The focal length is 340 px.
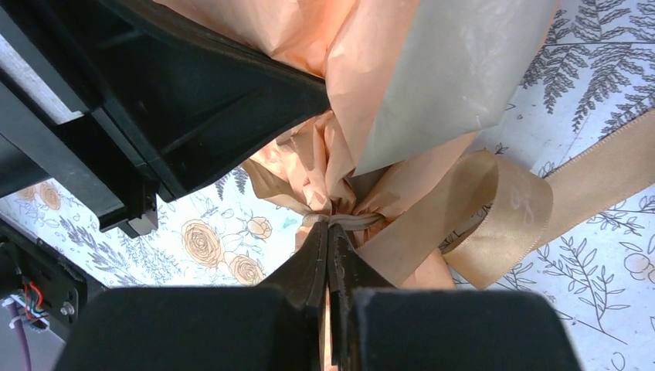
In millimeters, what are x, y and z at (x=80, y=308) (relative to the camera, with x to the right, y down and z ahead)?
(-248, 118, 328)

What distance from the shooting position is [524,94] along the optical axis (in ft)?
0.47

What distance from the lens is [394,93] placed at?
118mm

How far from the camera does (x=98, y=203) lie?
0.11m

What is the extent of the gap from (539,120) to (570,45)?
0.03 m

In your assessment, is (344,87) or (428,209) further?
(428,209)

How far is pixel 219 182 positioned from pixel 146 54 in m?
0.12

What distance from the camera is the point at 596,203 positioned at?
14.6 cm

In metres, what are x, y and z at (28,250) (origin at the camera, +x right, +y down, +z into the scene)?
(-0.303, 0.061, 0.332)

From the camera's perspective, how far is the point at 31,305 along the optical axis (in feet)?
1.18

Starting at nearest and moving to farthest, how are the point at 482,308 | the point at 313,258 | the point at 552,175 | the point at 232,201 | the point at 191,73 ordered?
the point at 482,308 < the point at 313,258 < the point at 191,73 < the point at 552,175 < the point at 232,201

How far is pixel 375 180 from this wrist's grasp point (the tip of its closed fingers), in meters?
0.03

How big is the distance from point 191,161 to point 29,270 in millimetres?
338

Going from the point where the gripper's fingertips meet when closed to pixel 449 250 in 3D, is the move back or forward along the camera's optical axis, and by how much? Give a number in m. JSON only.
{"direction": "forward", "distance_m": 0.024}

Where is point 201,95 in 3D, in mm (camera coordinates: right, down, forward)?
(-49, -36, 126)

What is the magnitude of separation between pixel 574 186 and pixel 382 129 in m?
0.09

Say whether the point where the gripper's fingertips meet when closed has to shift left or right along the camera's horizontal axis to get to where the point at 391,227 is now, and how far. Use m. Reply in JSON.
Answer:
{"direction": "right", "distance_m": 0.029}

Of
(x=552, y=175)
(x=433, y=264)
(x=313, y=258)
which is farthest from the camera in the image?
(x=433, y=264)

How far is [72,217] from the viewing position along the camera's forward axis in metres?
0.30

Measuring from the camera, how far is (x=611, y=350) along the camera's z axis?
0.534 feet

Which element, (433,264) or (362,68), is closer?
(362,68)

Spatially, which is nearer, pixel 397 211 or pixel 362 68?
pixel 362 68

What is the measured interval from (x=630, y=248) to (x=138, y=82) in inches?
8.29

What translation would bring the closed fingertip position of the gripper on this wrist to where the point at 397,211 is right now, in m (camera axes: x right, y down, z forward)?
(0.032, -0.008, 0.008)

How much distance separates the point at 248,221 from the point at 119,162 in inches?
4.50

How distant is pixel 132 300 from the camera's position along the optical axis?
33 millimetres

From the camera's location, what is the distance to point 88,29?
0.313 ft
